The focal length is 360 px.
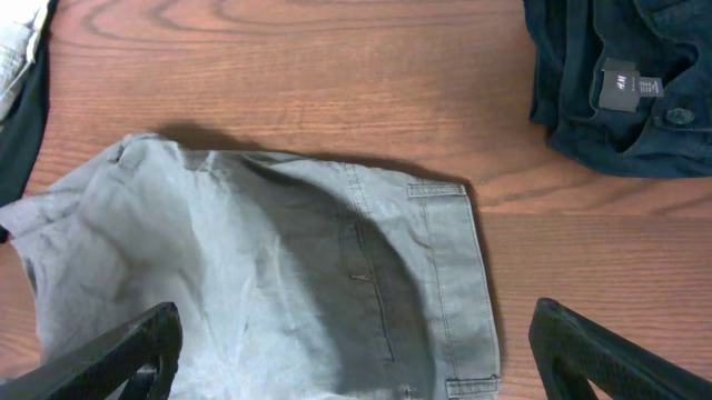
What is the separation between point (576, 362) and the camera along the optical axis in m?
0.078

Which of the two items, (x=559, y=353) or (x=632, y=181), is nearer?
(x=559, y=353)

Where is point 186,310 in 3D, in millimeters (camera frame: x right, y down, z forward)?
(-167, 113, 362)

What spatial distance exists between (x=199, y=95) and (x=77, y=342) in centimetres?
29.5

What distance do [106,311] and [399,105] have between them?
14.58 inches

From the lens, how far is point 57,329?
37.3cm

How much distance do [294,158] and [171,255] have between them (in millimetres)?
162

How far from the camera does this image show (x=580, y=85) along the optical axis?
0.977ft

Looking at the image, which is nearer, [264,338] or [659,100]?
[264,338]

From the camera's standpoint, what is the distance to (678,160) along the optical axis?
0.276 m

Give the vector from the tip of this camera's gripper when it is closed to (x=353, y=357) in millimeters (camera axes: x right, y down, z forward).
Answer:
(1, 63, 126)

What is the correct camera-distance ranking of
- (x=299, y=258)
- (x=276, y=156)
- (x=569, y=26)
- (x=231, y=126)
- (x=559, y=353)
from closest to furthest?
(x=559, y=353), (x=299, y=258), (x=569, y=26), (x=276, y=156), (x=231, y=126)

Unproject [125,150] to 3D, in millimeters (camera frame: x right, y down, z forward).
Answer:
(-231, -49, 366)

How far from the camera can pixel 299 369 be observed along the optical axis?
0.696 ft

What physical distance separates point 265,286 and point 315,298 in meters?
0.037

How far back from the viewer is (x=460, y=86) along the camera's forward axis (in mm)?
348

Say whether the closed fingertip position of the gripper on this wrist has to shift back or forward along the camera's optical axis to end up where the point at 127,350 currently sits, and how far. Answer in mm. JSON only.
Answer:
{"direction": "back", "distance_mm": 21}

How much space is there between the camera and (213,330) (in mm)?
304

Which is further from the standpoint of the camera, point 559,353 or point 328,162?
point 328,162

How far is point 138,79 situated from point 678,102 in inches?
21.68

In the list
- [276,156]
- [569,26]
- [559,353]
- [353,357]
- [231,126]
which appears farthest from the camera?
[231,126]

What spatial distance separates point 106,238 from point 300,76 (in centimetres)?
26.7

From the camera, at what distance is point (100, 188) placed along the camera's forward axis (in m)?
0.367

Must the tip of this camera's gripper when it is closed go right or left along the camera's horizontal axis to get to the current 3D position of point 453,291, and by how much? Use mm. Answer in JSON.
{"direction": "right", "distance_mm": 82}

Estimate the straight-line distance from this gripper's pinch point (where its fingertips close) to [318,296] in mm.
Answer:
151

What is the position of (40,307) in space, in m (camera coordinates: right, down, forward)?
(-0.335, 0.117, 0.384)

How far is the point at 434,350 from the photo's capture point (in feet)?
0.914
